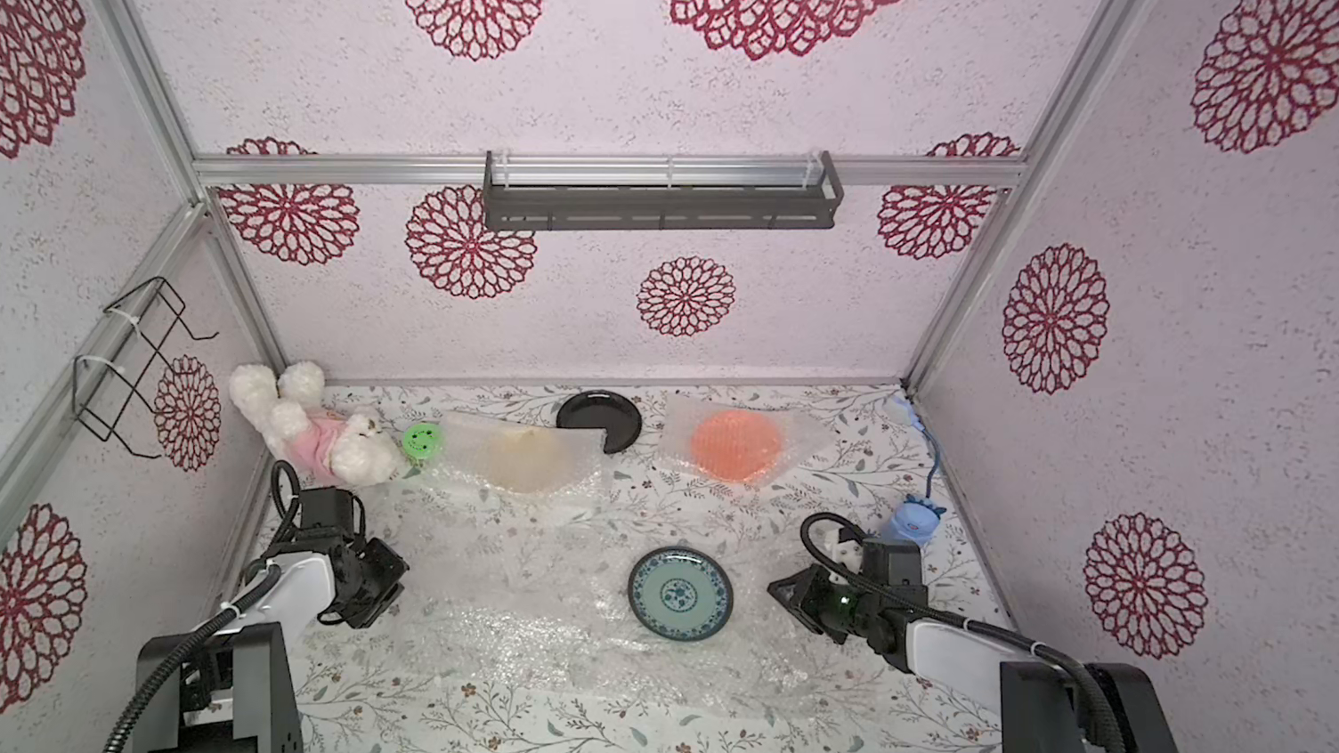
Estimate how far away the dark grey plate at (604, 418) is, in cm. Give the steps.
True size ≈ 14.3 cm
Endpoints: (569, 400), (640, 436)
Size in pixels = √((640 - 569)² + (436 - 400)²) = 80 px
Focal length ≈ 660 px
Distance from the camera = focal length · true size / size in pixels = 660 · 14.3 / 80 = 118.0 cm
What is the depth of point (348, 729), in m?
0.84
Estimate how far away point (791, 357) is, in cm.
125.6
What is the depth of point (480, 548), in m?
1.01
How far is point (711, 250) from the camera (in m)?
1.07
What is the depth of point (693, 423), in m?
1.14
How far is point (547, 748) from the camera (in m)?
0.83
